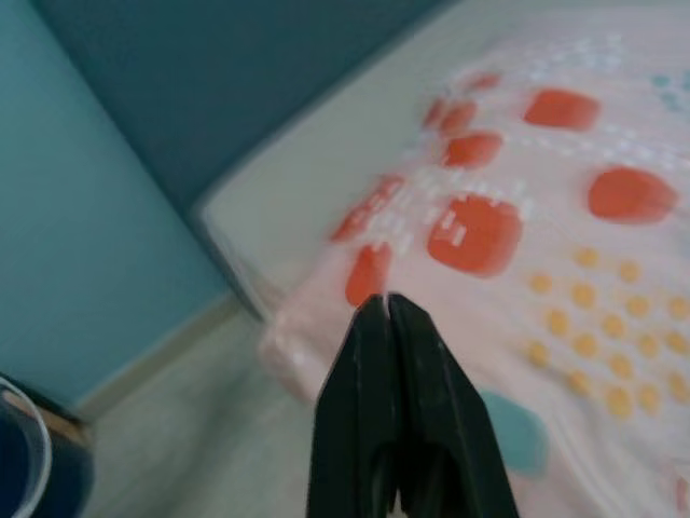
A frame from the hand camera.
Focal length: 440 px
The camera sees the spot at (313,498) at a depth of 6.1 cm.
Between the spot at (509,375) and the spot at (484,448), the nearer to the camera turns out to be the spot at (484,448).
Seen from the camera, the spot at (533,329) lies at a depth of 27.6 cm.
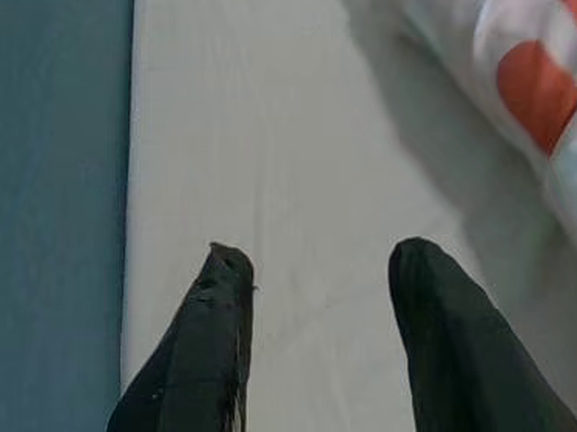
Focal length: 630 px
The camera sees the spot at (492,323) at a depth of 7.9 cm.
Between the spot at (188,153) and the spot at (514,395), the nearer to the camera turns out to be the spot at (514,395).
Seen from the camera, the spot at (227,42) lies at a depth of 64.1 cm.
